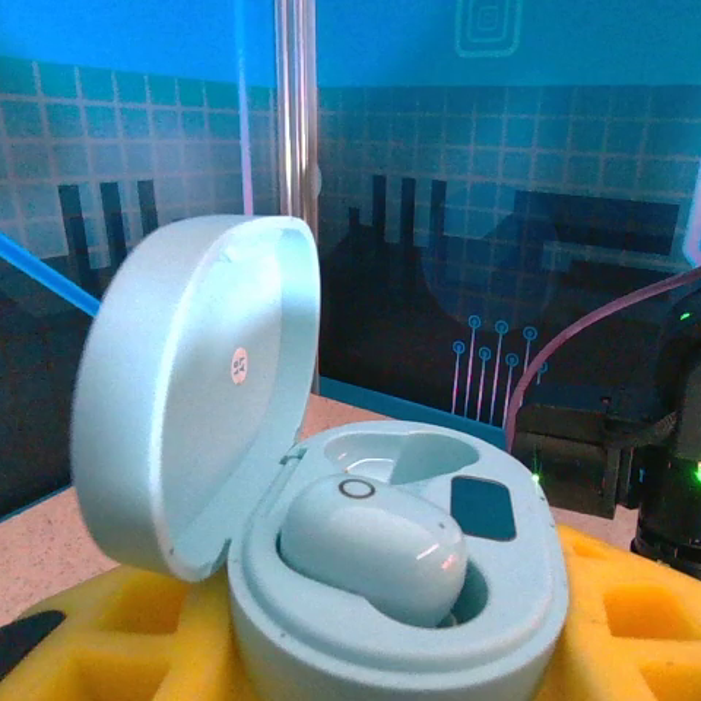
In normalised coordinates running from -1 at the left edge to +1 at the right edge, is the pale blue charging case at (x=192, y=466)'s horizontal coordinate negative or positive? negative
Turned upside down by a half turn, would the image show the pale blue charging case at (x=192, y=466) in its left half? no
